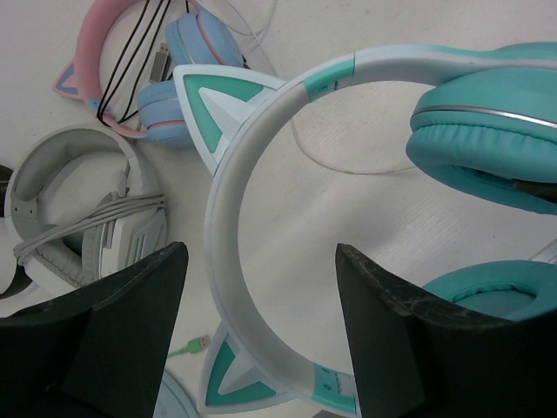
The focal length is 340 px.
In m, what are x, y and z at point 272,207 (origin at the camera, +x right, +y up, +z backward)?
(0.001, 0.005, -0.397)

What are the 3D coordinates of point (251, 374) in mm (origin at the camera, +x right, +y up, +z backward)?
(-11, -86, -181)

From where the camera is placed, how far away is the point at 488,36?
349 mm

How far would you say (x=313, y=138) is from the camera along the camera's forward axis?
38.5 cm

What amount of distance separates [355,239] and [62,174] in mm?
371

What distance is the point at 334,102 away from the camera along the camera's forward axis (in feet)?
1.24

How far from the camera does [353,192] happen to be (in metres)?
0.38

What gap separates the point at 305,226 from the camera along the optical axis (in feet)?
1.29

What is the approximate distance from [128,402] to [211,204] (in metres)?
0.09

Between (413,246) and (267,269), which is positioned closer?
(413,246)

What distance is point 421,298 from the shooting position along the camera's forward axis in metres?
0.09

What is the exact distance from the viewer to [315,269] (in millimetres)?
395

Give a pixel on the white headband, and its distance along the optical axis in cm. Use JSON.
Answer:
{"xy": [224, 226], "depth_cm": 16.0}

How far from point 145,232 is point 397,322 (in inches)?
12.47

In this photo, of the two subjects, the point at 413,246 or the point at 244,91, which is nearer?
the point at 244,91

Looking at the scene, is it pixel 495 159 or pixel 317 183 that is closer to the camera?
pixel 495 159

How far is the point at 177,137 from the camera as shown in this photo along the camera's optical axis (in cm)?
34.1

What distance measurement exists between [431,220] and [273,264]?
0.18 metres

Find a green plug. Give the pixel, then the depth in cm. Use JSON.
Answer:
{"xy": [196, 344], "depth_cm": 41.7}
